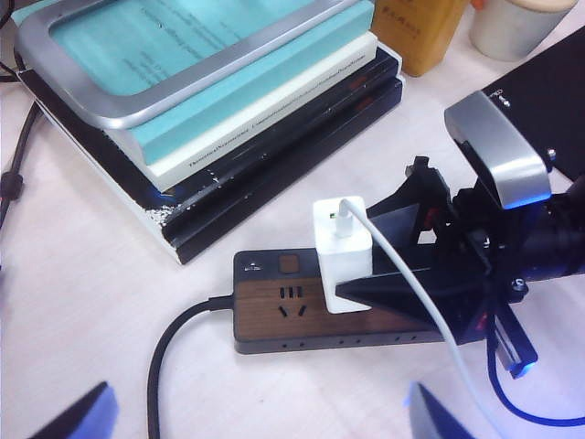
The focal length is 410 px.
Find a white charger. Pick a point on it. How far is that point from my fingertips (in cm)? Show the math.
Where the fingertips would meet: at (259, 387), depth ~ 9.5 cm
White charger: at (342, 254), depth ~ 23.6 cm
Ahead = object depth - fingertip depth = 23.6 - 9.5 = 14.1 cm
Right of the fingertips ~ 3.3 cm
Down from the fingertips ~ -1.8 cm
Distance = sqrt(ahead**2 + right**2 + down**2) = sqrt(14.1**2 + 3.3**2 + (-1.8)**2) = 14.6 cm
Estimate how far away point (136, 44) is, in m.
0.329
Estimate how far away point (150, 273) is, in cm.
33.9
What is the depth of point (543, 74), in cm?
49.6
